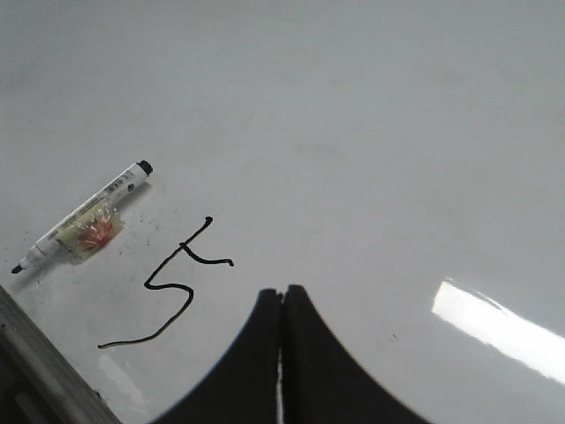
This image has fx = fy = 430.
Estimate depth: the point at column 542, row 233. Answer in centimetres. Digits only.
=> 29
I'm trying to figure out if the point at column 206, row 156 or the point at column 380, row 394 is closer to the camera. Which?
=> point at column 380, row 394
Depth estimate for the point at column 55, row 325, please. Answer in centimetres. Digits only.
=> 32
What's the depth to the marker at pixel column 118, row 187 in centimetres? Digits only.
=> 36
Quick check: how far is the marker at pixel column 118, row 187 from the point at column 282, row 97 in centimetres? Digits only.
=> 18
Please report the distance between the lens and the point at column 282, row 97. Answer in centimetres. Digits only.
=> 43
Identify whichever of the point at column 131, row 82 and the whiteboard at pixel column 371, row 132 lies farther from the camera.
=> point at column 131, row 82
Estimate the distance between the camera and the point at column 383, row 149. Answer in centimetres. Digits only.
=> 36
